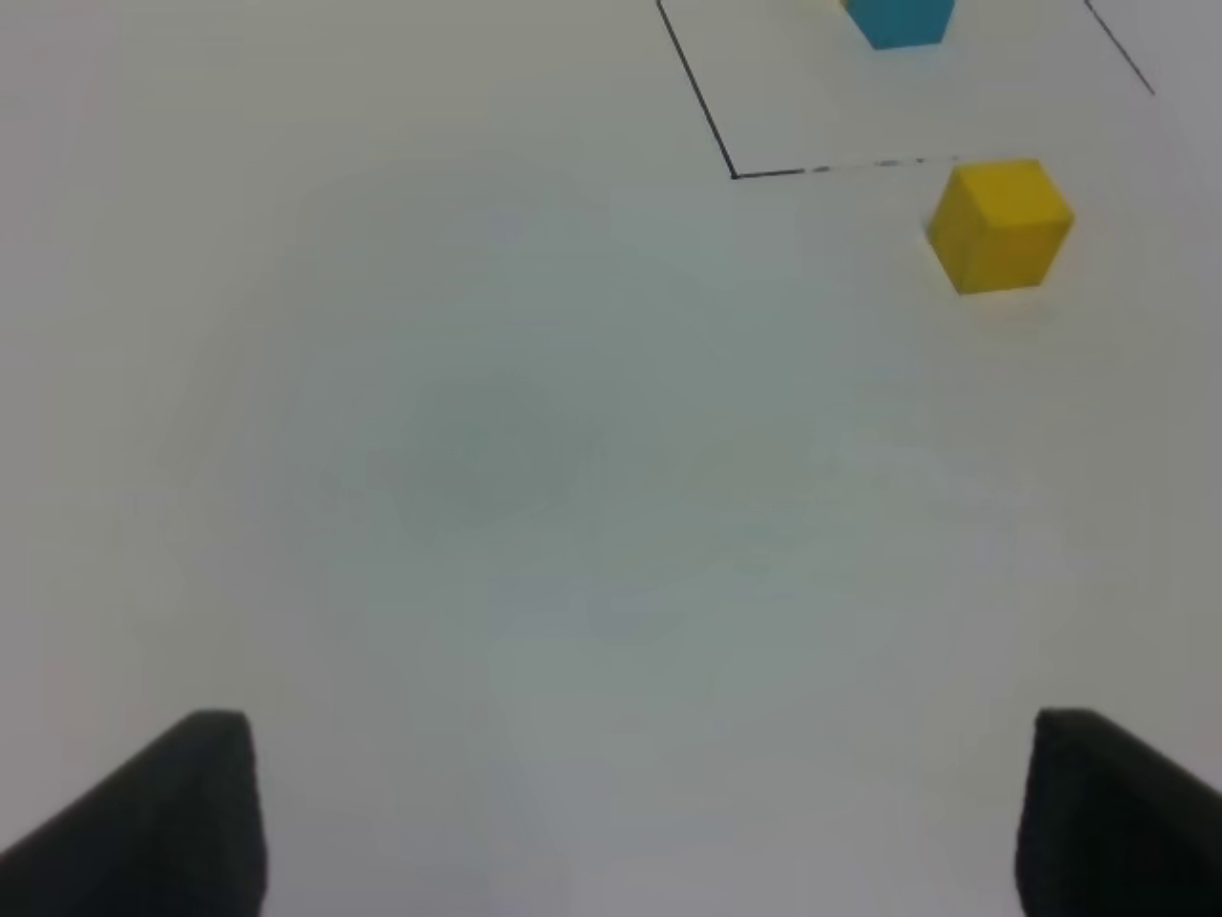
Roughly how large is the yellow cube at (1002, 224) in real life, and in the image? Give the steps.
Real span ≈ 5.9 cm
Endpoints: (929, 233), (1074, 217)
Span in the image = √((1074 - 929)² + (233 - 217)²) = 146 px
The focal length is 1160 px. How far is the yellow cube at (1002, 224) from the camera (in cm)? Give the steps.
Distance from the camera = focal length × real span / span in the image = 1160 × 5.9 / 146 = 46.9 cm
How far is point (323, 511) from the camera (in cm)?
41.4
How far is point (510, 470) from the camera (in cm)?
42.9
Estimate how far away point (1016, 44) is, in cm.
61.6
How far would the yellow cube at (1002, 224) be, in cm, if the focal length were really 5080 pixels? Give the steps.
Distance from the camera = focal length × real span / span in the image = 5080 × 5.9 / 146 = 205.3 cm
